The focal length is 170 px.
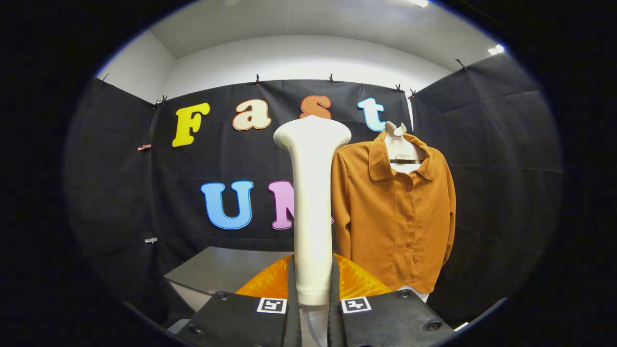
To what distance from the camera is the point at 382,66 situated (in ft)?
3.857

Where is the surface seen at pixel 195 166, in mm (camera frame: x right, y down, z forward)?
(-675, -58, 878)

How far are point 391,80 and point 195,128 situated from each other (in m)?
1.559

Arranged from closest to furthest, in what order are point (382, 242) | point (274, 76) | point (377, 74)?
point (382, 242) < point (274, 76) < point (377, 74)

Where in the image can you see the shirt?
(395, 212)

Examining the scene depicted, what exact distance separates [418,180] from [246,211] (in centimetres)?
86.4

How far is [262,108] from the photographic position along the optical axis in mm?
981

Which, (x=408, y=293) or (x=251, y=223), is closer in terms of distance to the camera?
(x=408, y=293)

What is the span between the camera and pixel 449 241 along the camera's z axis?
0.427 m

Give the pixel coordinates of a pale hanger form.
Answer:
[402, 148]

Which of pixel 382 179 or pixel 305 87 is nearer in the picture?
pixel 382 179

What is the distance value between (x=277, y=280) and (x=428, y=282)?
62.6 cm

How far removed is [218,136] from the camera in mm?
915

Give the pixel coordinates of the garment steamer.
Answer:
[312,206]

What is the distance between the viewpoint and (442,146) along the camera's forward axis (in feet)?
2.852

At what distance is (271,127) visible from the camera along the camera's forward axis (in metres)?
0.985

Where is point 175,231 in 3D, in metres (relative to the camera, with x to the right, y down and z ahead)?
(-0.892, 0.420, 0.826)

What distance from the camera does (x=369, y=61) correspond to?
3.820 ft

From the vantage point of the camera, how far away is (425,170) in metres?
0.436

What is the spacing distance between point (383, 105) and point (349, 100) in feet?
0.917
